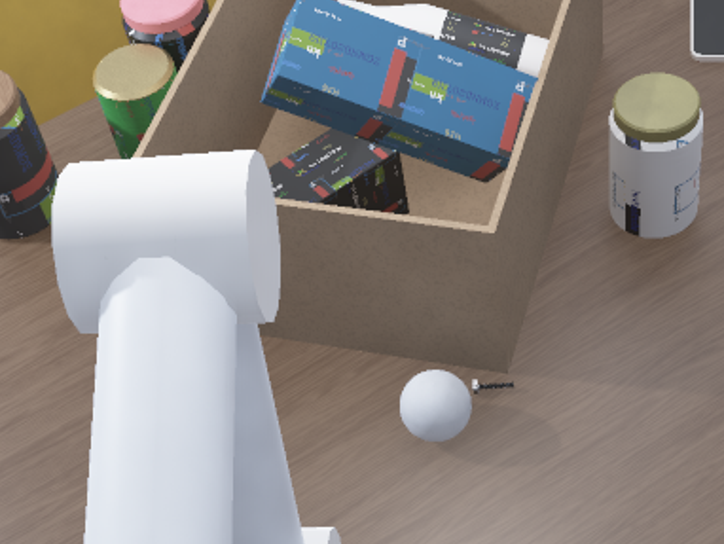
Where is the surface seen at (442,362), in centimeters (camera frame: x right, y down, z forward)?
(6.7, 7.5, 120.2)

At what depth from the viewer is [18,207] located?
1331mm

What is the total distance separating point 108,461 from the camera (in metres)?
0.657

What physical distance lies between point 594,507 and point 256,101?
52.1 cm

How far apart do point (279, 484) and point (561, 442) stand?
1.239ft

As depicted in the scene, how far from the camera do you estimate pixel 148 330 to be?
26.89 inches

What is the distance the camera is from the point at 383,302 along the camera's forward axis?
3.816 feet

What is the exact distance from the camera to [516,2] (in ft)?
4.618

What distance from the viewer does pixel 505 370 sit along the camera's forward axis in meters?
1.185

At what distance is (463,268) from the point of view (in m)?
1.101

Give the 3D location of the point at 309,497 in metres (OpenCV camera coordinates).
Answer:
(-0.041, 0.176, 1.134)

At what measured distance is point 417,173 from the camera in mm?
1348

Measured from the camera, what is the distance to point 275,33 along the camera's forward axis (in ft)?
4.605

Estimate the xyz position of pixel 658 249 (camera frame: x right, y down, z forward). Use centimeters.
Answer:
(25.6, -2.0, 125.3)
